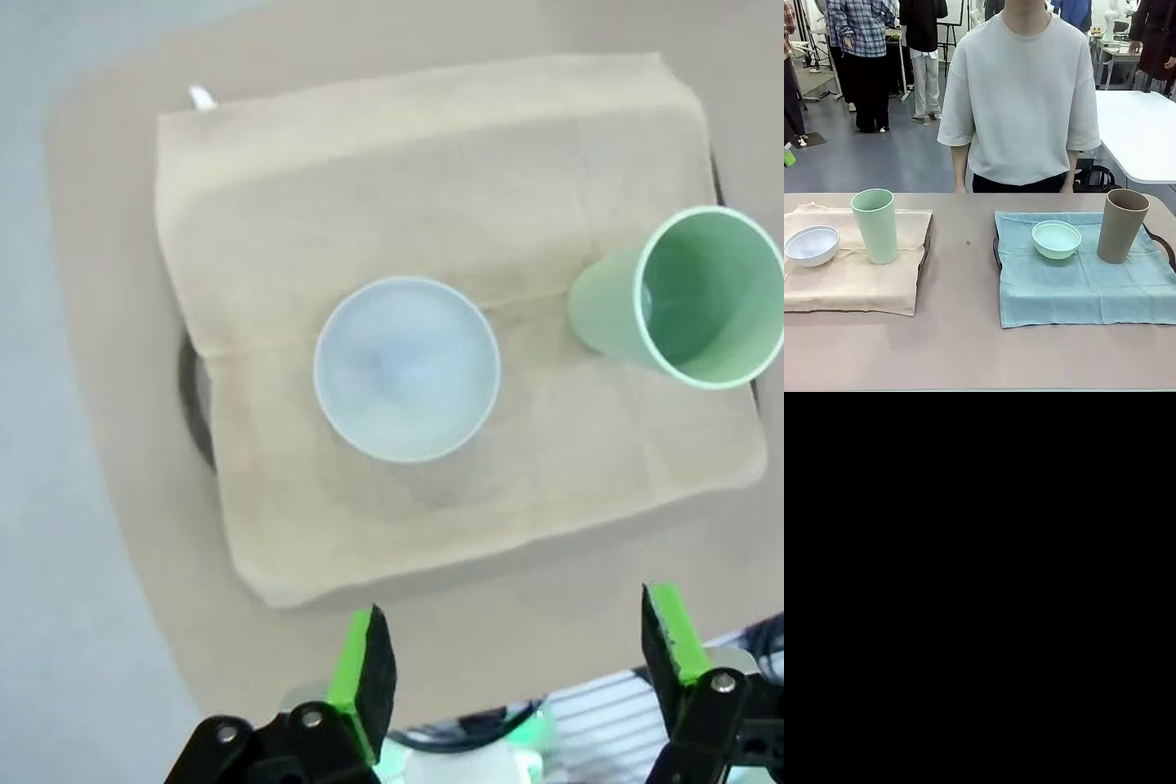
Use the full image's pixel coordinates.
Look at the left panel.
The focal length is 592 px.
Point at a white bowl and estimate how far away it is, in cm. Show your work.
Position in the image: (406, 368)
Opposite edges: (313, 370), (500, 370)
Size in the image = 500 − 313 = 187 px
Real size ≈ 12.5 cm
Depth = focal length × real size / size in the image = 592 × 12.5 / 187 = 39.6 cm
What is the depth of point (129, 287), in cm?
37.2
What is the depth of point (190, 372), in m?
0.390
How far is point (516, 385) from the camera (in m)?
0.434
